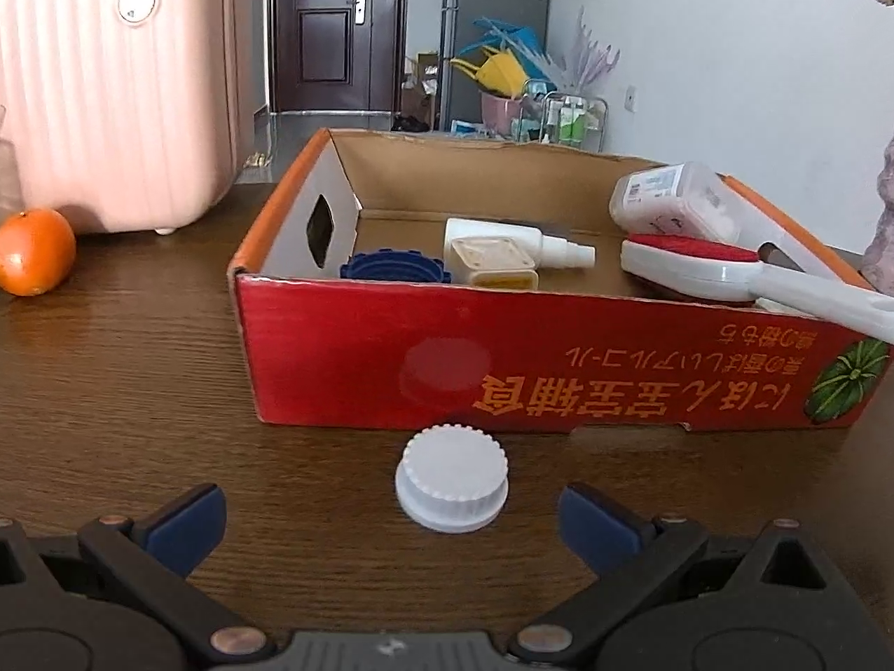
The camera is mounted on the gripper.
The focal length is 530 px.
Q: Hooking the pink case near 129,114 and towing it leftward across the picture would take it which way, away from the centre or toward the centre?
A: away from the centre
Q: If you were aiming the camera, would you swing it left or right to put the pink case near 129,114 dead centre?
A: left
